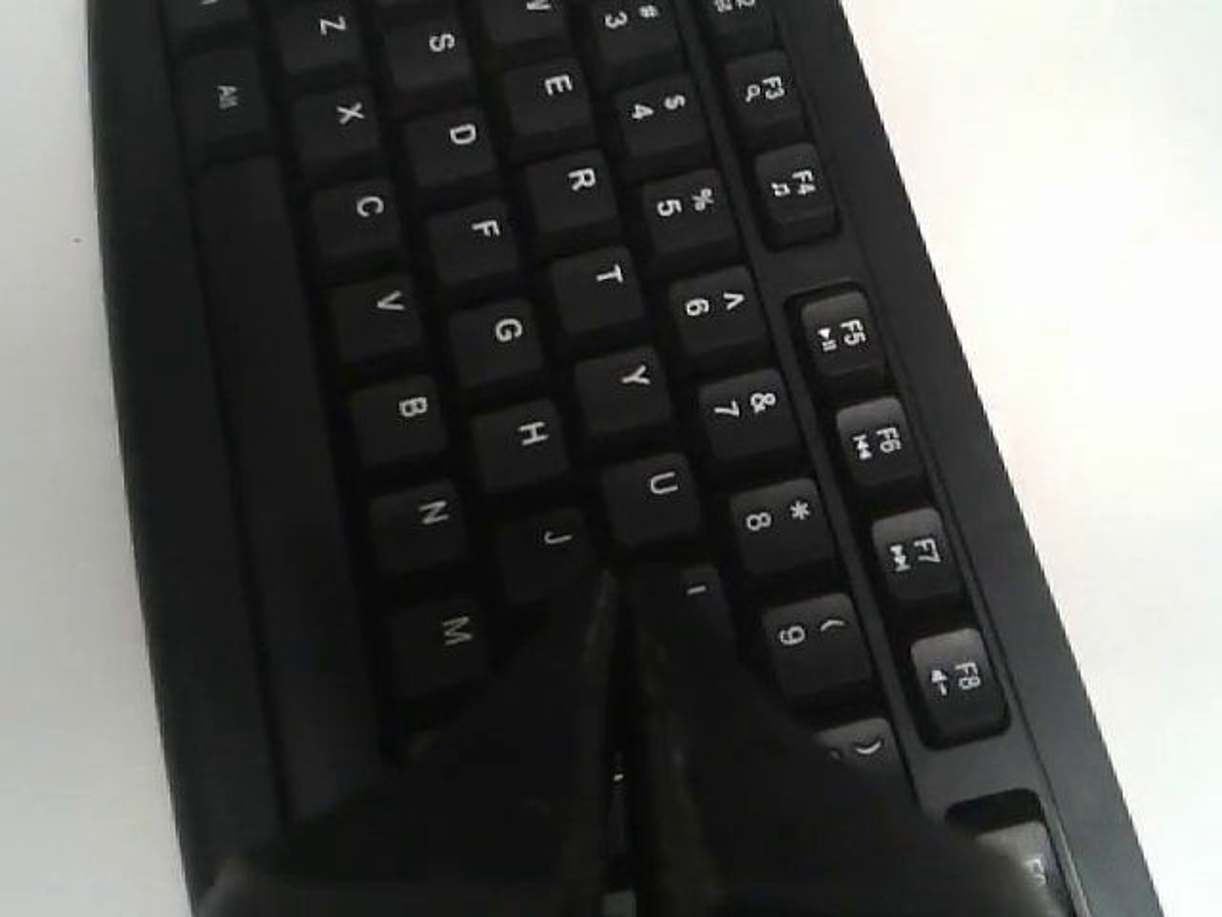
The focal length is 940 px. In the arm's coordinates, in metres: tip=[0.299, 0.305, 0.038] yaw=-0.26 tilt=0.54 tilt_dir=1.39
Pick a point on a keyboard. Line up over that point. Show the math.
Keyboard: at (480, 287)
Where the gripper would land: (622, 668)
Error right in the picture ~ -0.026 m
Error up in the picture ~ 0.063 m
Picture right, in the arm's axes = (cos(yaw), sin(yaw)) = (cos(-0.26), sin(-0.26)) = (0.966, -0.257)
Picture up, in the arm's axes = (-sin(yaw), cos(yaw)) = (0.257, 0.966)
Move = error right * picture right + error up * picture up = -0.026 * (0.966, -0.257) + 0.063 * (0.257, 0.966) = (-0.009, 0.068) m
Goal = tip + move = (0.299, 0.305) + (-0.009, 0.068) = (0.290, 0.373) m
Distance to move = sqrt((-0.009)**2 + 0.068**2) = 0.069 m
Lined up before the move (within 0.02 m)? 0.069 >= 0.02, so no
